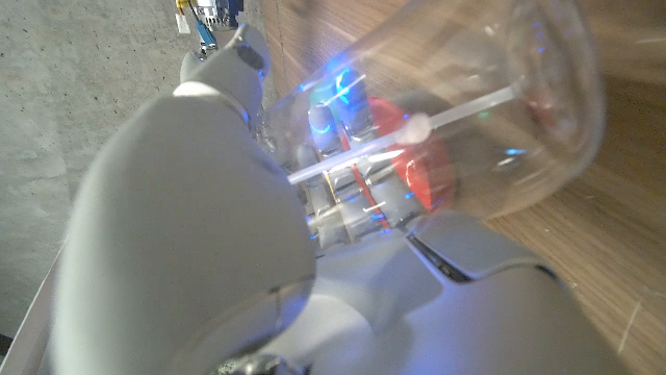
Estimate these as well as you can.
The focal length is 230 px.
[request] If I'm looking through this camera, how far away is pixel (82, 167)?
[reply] 862 mm
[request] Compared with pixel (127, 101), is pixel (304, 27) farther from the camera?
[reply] no
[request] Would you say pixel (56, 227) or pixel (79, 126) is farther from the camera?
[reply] pixel (56, 227)
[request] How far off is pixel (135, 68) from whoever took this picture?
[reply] 763 mm
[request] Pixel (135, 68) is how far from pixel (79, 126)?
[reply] 271 mm
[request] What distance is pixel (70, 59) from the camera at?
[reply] 696 mm
